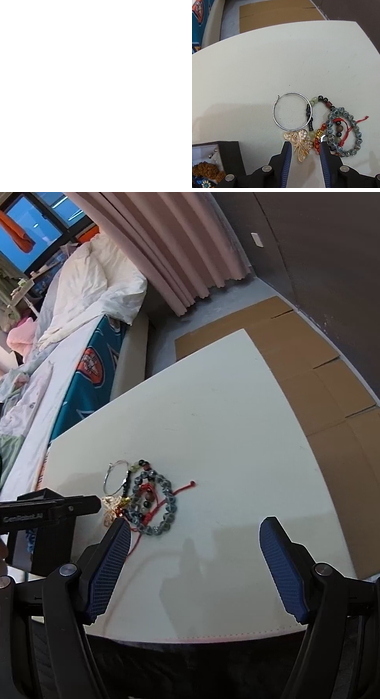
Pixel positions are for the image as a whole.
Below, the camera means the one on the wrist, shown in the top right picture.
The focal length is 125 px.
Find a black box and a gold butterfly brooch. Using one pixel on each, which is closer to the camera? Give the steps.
Black box: at (231, 154), depth ~ 10.5 cm
Gold butterfly brooch: at (301, 143), depth ~ 15.6 cm
Depths: 10.5 < 15.6
Answer: black box
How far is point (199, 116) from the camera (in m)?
0.134
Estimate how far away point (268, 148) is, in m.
0.148
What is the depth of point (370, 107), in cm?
18.7
